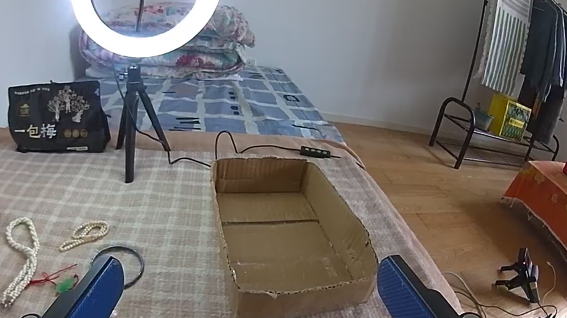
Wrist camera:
Q1. Camera distance of the black snack bag at (51, 118) in cm?
A1. 52.6 centimetres or so.

Q2. Next, the distance between the cardboard box at (296, 250) and the black snack bag at (51, 118). I need it in cm.
A2. They're about 54.2 centimetres apart.

Q3. The cardboard box at (296, 250) vs the tripod at (135, 87), which is nearer the lens?
A3. The cardboard box is nearer.

Q4. The cardboard box at (296, 250) width in cm?
A4. 18.9 centimetres

